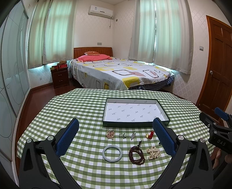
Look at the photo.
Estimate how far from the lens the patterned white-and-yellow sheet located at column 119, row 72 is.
100 cm
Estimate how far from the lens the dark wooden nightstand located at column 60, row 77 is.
188 cm
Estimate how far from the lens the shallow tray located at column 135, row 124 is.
37 cm
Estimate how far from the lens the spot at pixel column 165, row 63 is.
161 cm
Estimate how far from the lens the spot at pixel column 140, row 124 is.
37 cm
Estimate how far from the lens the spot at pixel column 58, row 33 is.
160 cm
